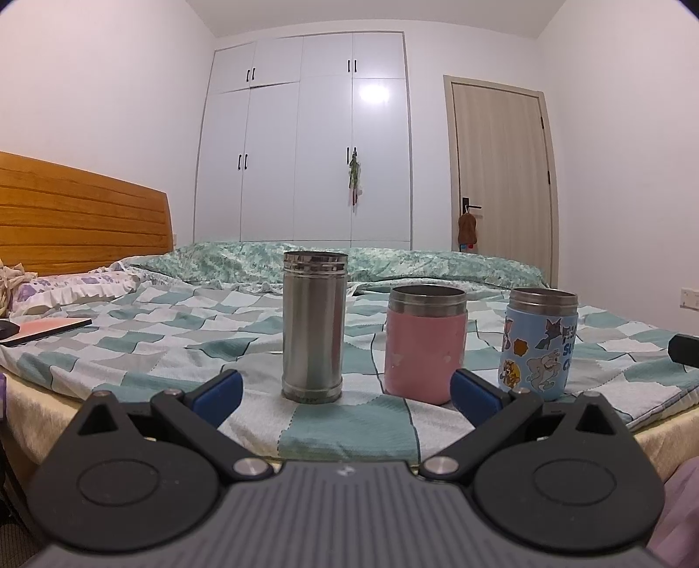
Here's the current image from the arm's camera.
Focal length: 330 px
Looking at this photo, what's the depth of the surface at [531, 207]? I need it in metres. 2.26 m.
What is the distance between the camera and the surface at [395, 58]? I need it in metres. 2.21 m.
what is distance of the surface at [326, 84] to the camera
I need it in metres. 2.28 m.
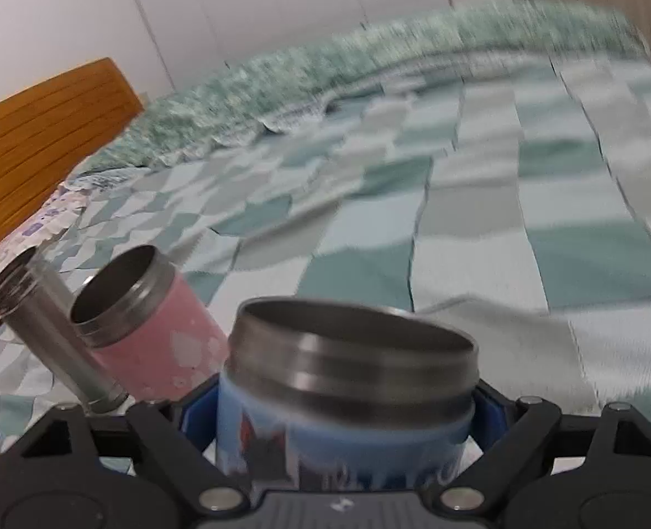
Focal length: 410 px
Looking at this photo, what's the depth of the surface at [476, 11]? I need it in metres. 0.83 m.
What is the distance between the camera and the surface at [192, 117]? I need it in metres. 1.20 m.
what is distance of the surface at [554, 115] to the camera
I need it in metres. 0.50 m.
